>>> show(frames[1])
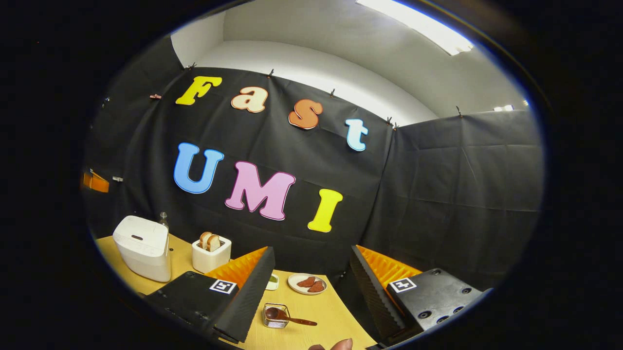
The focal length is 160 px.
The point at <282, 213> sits 0.862 m from the camera.
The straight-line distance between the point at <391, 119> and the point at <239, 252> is 1.867 m.
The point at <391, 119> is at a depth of 1.387 m.
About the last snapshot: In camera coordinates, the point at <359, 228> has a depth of 0.995 m.
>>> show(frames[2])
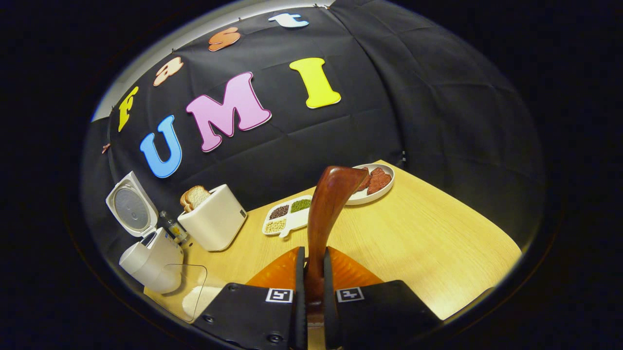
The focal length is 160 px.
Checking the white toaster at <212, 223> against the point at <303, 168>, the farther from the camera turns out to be the point at <303, 168>.
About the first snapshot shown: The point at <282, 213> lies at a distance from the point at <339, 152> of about 0.587 m.
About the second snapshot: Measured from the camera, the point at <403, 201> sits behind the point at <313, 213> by 0.186 m.
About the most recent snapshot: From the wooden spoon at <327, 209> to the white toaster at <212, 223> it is 0.403 m.
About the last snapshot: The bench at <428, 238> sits 0.177 m from the camera.
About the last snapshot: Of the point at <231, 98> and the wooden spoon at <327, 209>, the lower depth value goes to the wooden spoon at <327, 209>.
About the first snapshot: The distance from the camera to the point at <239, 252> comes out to 0.767 m.
